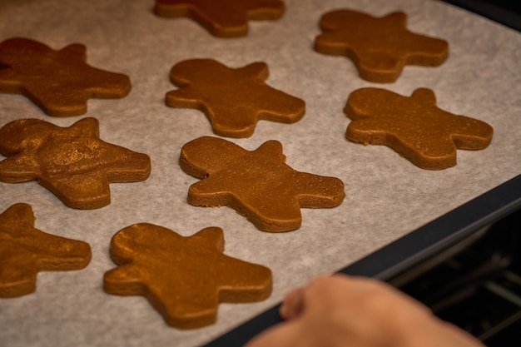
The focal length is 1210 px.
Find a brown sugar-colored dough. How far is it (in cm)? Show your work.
Position in the image: (181, 273)
Endpoints: (111, 256), (270, 291)
Size in the image = √((270 − 111)² + (291 − 256)²) = 163 px
True size ≈ 7.8 cm
Depth = focal length × true size ÷ size in the image = 1210 × 7.8 ÷ 163 = 57.9 cm
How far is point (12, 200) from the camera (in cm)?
64.5
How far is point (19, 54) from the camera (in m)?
0.767
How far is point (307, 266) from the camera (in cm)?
60.0
